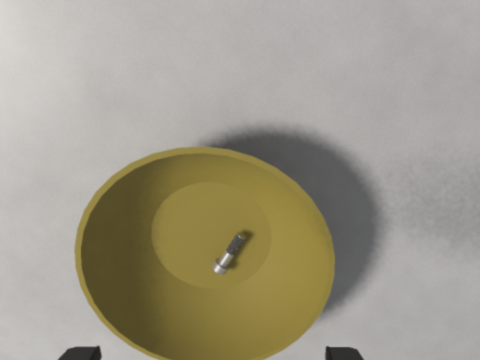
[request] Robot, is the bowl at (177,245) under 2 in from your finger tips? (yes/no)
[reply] No.
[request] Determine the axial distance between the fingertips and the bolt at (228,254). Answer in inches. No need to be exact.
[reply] 5 in.
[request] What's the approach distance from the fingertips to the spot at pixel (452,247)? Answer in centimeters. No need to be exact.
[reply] 13 cm.
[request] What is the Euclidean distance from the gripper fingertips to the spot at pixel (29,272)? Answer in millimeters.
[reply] 190 mm.
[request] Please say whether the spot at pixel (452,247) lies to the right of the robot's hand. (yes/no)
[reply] Yes.
